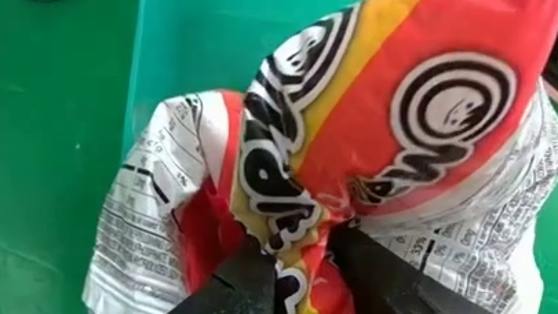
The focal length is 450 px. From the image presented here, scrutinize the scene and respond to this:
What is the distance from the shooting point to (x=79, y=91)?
0.18 meters

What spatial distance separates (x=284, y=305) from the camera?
82 mm

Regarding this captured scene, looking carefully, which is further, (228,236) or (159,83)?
(159,83)

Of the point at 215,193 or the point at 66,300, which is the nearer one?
the point at 215,193

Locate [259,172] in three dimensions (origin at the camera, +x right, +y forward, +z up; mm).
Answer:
(-4, 84, -3)

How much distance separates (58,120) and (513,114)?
0.521ft

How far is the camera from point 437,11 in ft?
0.22

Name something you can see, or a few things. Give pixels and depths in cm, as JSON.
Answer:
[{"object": "teal tub", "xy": [204, 4], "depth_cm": 19.0}, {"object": "orange packet", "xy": [411, 101], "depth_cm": 7.4}]

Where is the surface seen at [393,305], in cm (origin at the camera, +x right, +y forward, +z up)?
(1.7, 6.6, -2.2)

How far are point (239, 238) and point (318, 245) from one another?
24 mm

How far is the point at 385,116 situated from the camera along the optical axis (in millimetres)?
75

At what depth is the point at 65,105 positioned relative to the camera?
175mm

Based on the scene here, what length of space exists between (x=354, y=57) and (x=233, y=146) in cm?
3.9

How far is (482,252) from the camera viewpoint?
9.6 cm

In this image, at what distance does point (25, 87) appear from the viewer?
0.17m

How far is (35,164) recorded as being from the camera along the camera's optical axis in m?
0.17

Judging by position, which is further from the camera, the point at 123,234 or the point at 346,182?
the point at 123,234
